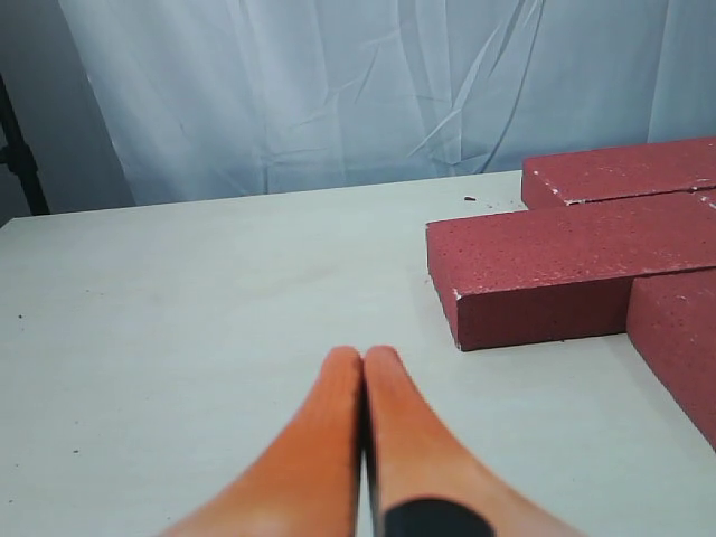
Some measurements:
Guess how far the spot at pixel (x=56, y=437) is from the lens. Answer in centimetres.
Estimated at 37.3 centimetres.
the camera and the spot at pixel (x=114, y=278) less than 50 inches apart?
yes
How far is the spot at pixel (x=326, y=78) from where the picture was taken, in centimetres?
Estimated at 70.3 centimetres.
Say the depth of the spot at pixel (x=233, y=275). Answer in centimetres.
I'd say 53.7 centimetres.
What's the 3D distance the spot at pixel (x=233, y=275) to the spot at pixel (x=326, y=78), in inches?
Around 12.0 inches.
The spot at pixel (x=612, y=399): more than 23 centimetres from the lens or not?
yes
